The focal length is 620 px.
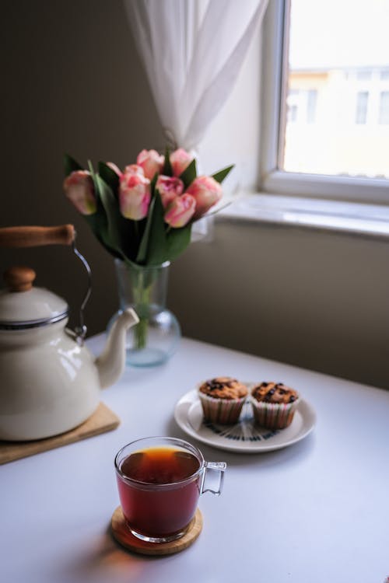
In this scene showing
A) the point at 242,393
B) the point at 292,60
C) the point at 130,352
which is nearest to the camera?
the point at 242,393

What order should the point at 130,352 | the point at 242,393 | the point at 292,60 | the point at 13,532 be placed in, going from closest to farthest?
the point at 13,532 → the point at 242,393 → the point at 130,352 → the point at 292,60

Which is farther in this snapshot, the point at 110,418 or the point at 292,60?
the point at 292,60

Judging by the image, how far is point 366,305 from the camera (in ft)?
4.12

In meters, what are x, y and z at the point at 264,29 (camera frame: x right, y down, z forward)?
(0.16, -0.62, 1.46)

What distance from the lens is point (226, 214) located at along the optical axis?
54.9 inches

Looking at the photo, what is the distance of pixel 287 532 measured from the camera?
2.38 ft

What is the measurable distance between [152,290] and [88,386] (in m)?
0.30

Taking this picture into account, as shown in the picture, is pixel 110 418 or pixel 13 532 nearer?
pixel 13 532

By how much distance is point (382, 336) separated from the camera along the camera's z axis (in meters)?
1.25

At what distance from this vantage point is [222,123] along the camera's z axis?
145 cm

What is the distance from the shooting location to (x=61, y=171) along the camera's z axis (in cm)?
180

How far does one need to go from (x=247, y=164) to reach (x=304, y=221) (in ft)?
1.06

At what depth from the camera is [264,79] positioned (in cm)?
151

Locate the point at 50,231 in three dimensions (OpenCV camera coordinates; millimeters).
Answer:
(-208, -87, 899)

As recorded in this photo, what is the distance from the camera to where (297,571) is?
2.18 ft

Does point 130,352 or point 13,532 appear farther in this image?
point 130,352

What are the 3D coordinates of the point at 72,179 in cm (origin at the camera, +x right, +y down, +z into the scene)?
(-21, -19, 106)

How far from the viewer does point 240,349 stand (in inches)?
58.6

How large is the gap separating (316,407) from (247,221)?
492 millimetres

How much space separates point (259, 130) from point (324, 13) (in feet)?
0.99

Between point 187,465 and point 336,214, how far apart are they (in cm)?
78

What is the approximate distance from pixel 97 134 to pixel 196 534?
3.89 feet
